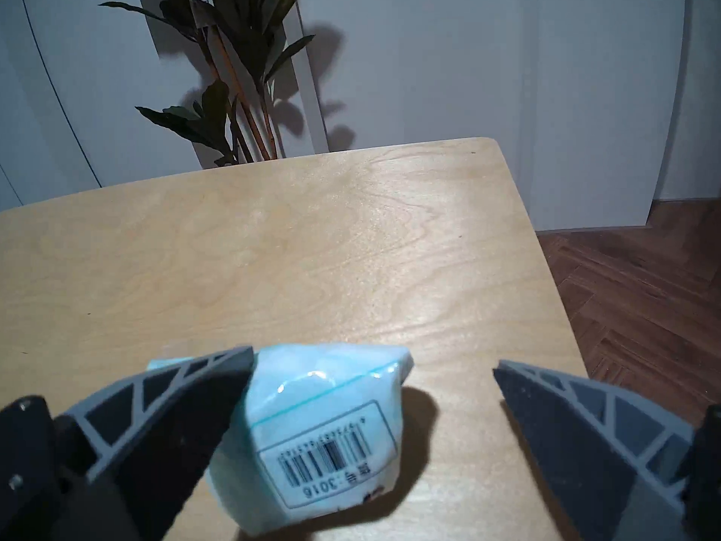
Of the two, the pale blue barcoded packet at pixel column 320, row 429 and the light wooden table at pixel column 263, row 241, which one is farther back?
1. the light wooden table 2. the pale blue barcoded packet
1

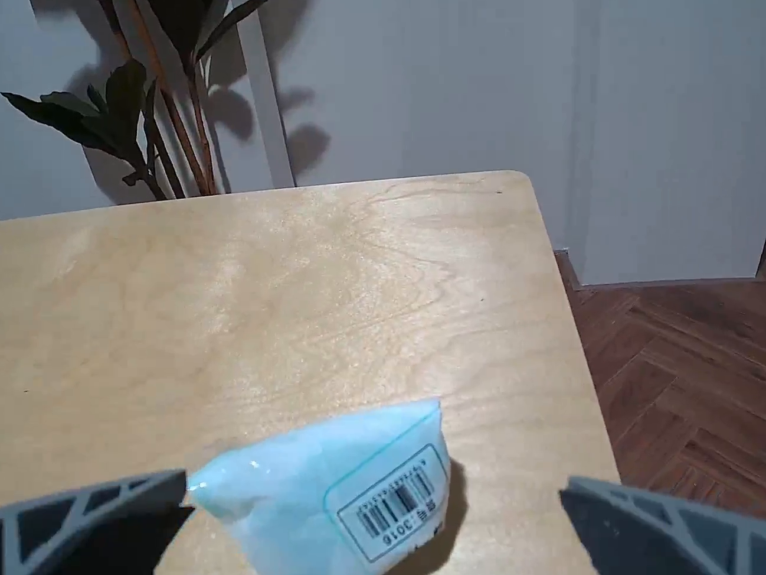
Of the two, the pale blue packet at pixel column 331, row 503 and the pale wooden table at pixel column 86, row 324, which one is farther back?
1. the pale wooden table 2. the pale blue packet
1

